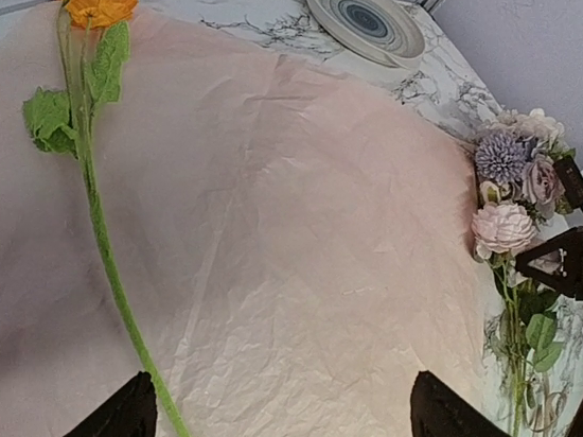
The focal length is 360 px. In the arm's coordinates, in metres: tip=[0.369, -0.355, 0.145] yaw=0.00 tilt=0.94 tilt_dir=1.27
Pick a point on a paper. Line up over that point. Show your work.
Paper: pixel (289, 212)
Where the gripper would land: (206, 381)
Gap right in the image ≈ 0.058 m
Gap up in the image ≈ 0.126 m
Image right, in the arm's axes = (cos(yaw), sin(yaw)) = (cos(0.00), sin(0.00)) = (1.000, 0.000)
Image up, in the arm's axes = (-sin(yaw), cos(yaw)) = (0.000, 1.000)
Move = gap right * image right + gap up * image up = 0.058 * (1.000, 0.000) + 0.126 * (0.000, 1.000) = (0.058, 0.126) m
New position = tip + move = (0.369, -0.355) + (0.058, 0.126) = (0.427, -0.229) m
Distance to move = sqrt(0.058^2 + 0.126^2) = 0.139 m
Already lined up (within 0.02 m)? 0.139 >= 0.02, so no
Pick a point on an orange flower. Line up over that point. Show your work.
Orange flower: pixel (101, 1)
Where the gripper would land: (206, 381)
Gap right in the image ≈ -0.133 m
Gap up in the image ≈ 0.291 m
Image right, in the arm's axes = (cos(yaw), sin(yaw)) = (cos(0.00), sin(0.00)) = (1.000, 0.000)
Image up, in the arm's axes = (-sin(yaw), cos(yaw)) = (0.000, 1.000)
Move = gap right * image right + gap up * image up = -0.133 * (1.000, 0.000) + 0.291 * (0.000, 1.000) = (-0.133, 0.291) m
New position = tip + move = (0.369, -0.355) + (-0.133, 0.291) = (0.236, -0.064) m
Distance to move = sqrt((-0.133)^2 + 0.291^2) = 0.320 m
Already lined up (within 0.02 m)? 0.320 >= 0.02, so no
